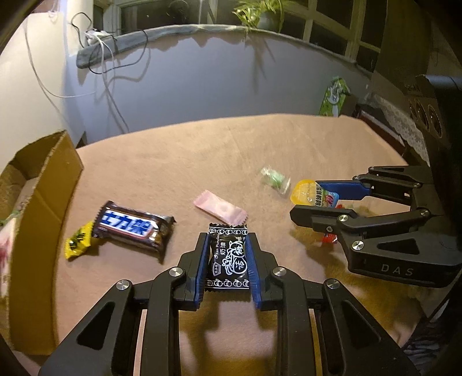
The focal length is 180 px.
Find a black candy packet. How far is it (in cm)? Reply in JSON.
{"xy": [228, 260], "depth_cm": 11.0}
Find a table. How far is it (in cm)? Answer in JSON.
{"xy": [231, 150], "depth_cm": 22.4}
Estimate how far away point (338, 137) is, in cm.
28.1
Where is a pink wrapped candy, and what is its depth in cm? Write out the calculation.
Location: (220, 208)
Opposite edges: (197, 196), (245, 222)
Size in pixels = sqrt((245 - 197)**2 + (222 - 196)**2) = 55 px
Actual size ~ 5.2 cm
Depth = focal length * actual size / size in pixels = 180 * 5.2 / 55 = 17.0 cm
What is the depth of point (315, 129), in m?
0.288
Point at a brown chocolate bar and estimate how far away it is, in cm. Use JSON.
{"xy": [134, 226], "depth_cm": 12.7}
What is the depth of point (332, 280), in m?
0.066
